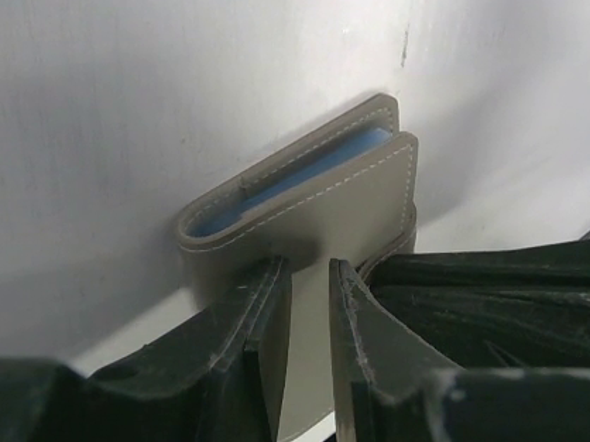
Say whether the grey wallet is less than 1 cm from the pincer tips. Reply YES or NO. NO
